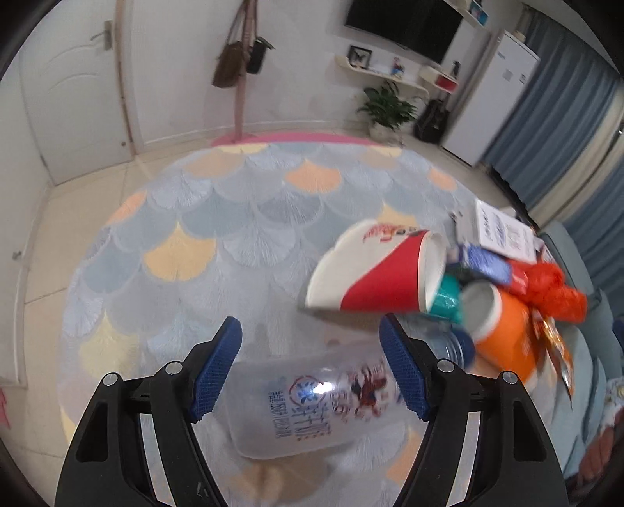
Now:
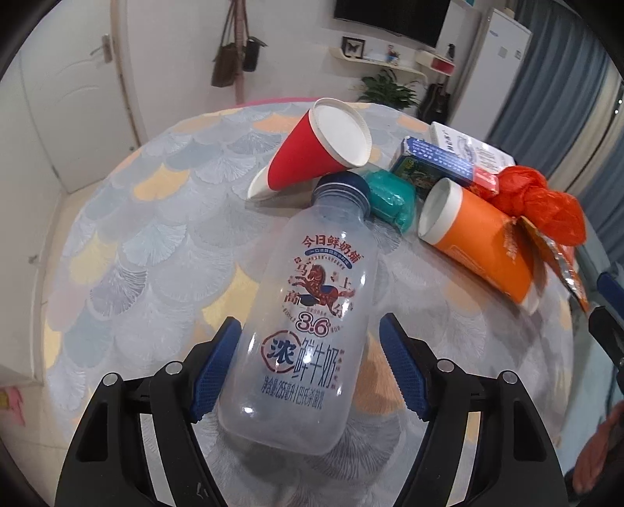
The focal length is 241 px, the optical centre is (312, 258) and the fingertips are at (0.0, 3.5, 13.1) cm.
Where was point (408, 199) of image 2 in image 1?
[455, 296]
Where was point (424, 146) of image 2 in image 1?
[478, 253]
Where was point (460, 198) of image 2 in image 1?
[500, 308]
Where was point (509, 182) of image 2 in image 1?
[536, 282]
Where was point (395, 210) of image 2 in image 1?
[449, 311]
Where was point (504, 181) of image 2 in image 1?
[532, 280]
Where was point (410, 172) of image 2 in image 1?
[458, 271]
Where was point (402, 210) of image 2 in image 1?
[455, 310]
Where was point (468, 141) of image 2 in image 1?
[500, 219]
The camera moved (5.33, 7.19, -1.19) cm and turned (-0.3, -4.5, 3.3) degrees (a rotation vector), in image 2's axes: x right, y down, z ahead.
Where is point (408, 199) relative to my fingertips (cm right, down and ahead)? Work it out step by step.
Match in image 1: (455, 296)
Lens distortion: too large to triangulate
Estimated depth ≈ 16.7 cm
Right of the camera ≈ 7.3 cm
Down from the camera ≈ -4.5 cm
From the fingertips = (right, down, depth) − fingertips = (7.3, -4.5, 16.7) − (0.0, 3.5, 13.1) = (7.3, -8.0, 3.6) cm
Between the fingers? no
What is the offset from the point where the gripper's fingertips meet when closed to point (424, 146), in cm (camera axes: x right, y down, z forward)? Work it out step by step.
Match in image 1: (478, 253)
Lens distortion: too large to triangulate
Estimated depth ≈ 15.0 cm
Right of the camera ≈ 8.3 cm
Down from the camera ≈ -8.3 cm
From the fingertips = (right, down, depth) − fingertips = (8.3, -8.3, 15.0) − (0.0, 3.5, 13.1) = (8.3, -11.8, 1.9) cm
Between the fingers? no
